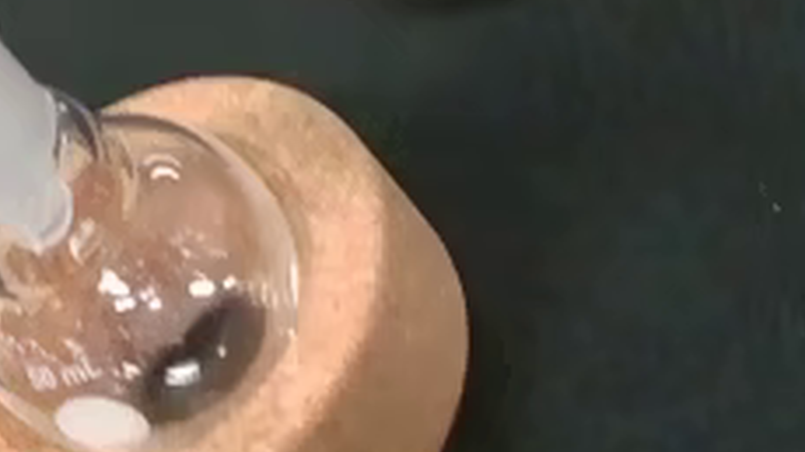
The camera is twenty-six centimetres above the tabletop.
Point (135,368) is four centimetres above the tabletop.
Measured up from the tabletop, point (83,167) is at six centimetres.
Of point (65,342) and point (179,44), point (179,44) is lower.
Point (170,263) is four centimetres above the tabletop.
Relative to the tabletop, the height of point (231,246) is three centimetres.
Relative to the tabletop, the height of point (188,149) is four centimetres.
